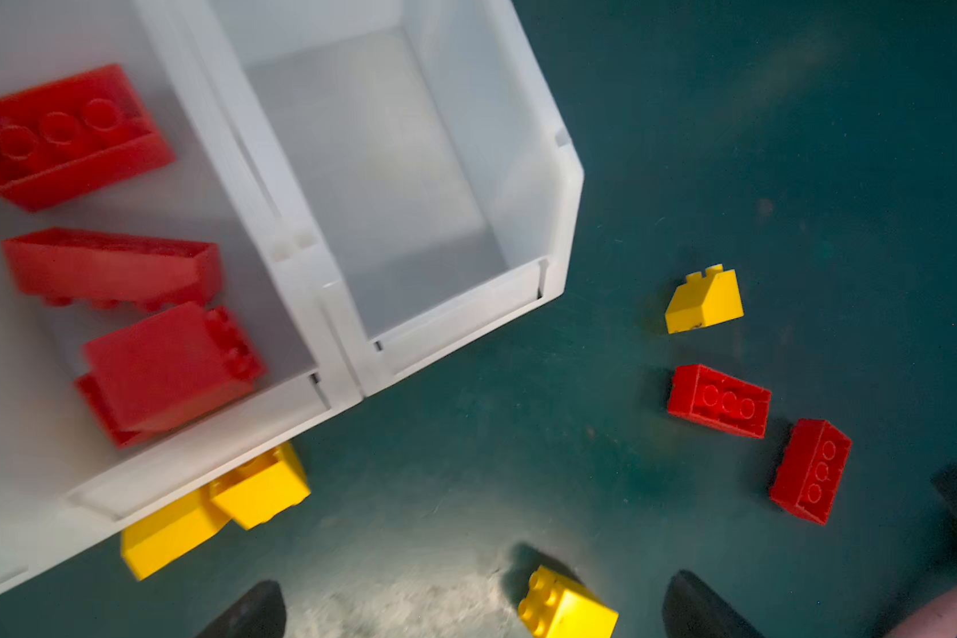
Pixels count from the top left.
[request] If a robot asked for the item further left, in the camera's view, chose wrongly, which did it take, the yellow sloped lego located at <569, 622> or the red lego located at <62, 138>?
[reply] The yellow sloped lego.
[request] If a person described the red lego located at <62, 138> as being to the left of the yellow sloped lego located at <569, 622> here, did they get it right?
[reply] Yes.
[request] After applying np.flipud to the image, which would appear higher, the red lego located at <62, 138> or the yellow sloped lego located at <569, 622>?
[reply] The yellow sloped lego.
